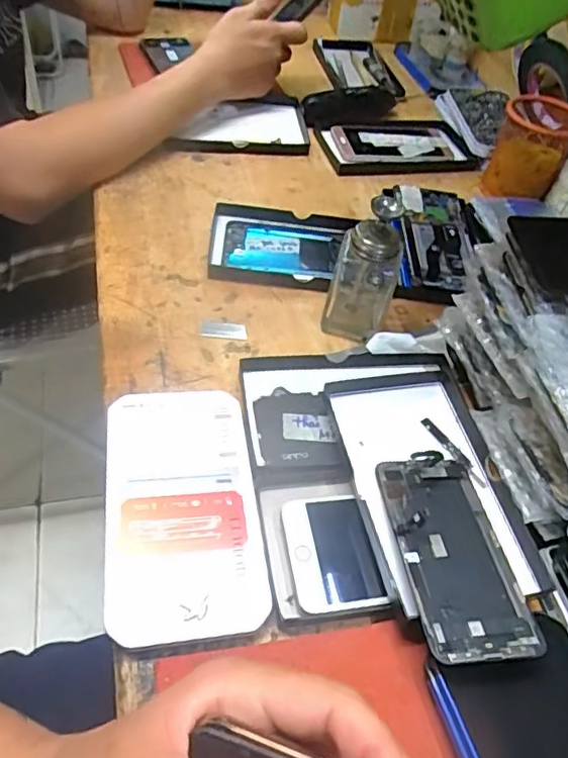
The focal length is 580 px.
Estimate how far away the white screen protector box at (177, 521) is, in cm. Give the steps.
Opposite edges: (188, 391), (187, 644)
Actual size parallel to the image plane ~ 16.5 cm
Apparent size = sqrt((188 - 187)**2 + (644 - 391)**2) = 253 px
Distance from the camera = focal length * actual size / apparent size = 580 * 16.5 / 253 = 37.8 cm
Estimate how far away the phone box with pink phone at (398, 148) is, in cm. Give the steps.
Opposite edges: (322, 149), (465, 144)
Actual size parallel to the image plane ~ 18.7 cm
Apparent size = sqrt((465 - 322)**2 + (149 - 144)**2) = 143 px
Distance from the camera = focal length * actual size / apparent size = 580 * 18.7 / 143 = 75.8 cm
